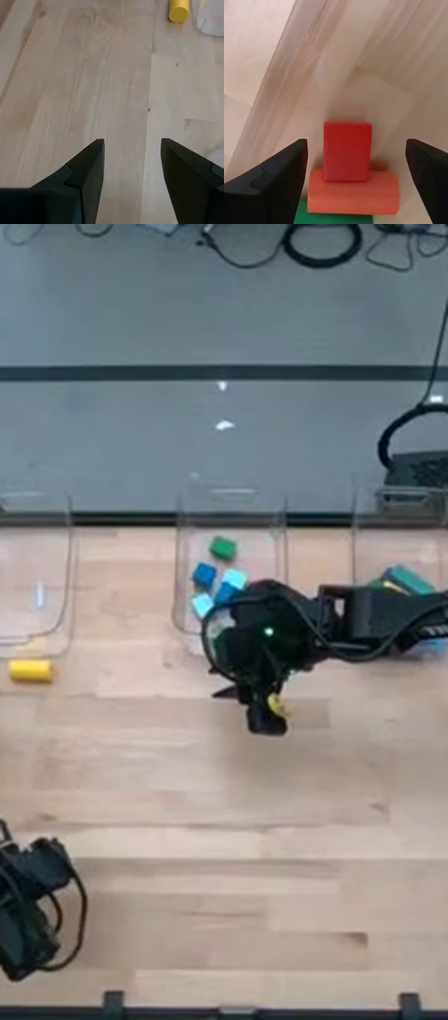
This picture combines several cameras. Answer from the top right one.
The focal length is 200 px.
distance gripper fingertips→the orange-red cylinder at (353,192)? The gap is 34 millimetres.
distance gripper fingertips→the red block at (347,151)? The gap is 12 millimetres.
